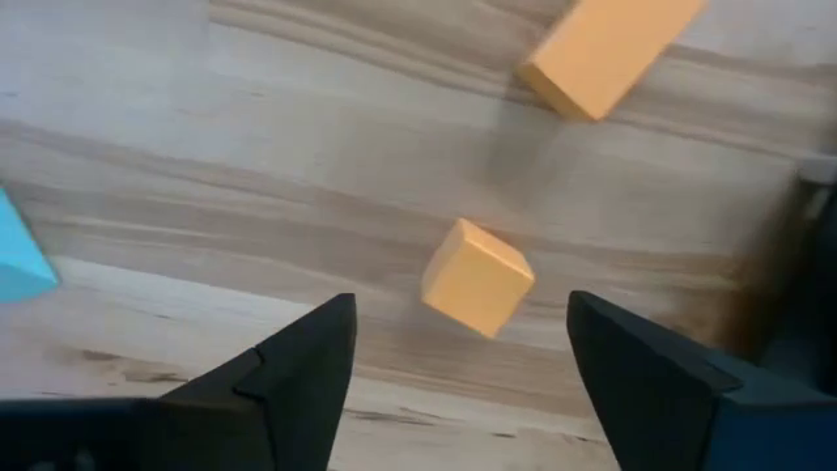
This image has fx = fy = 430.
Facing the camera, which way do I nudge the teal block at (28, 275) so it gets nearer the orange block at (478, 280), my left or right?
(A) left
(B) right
(A) left
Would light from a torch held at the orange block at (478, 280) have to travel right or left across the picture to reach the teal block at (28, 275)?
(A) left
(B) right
(A) left
